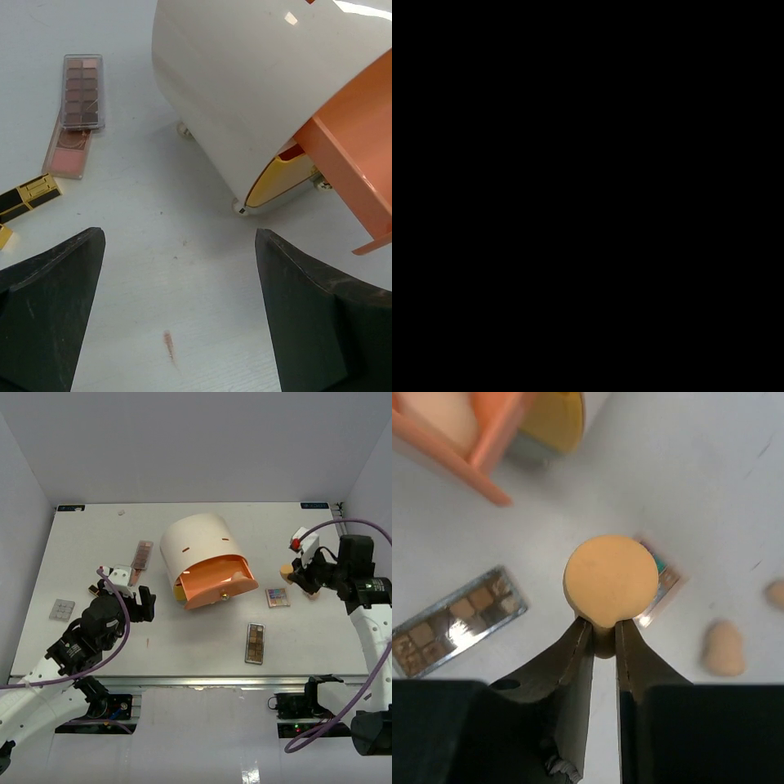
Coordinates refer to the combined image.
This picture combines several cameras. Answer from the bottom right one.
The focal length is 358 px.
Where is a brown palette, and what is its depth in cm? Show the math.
Position in the image: (452, 621)
Opposite edges: (439, 601), (468, 648)
Apparent span = √((468 - 439)² + (648 - 601)²) = 55 px
True span ≈ 5.3 cm
Depth = focal length × true span / apparent span = 358 × 5.3 / 55 = 34.5 cm
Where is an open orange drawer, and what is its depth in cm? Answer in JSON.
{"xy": [502, 441], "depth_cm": 17.4}
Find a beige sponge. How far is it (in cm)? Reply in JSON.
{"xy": [610, 576], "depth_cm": 13.0}
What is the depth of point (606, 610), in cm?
12.7
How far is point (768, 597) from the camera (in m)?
0.401
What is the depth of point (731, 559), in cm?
39.7
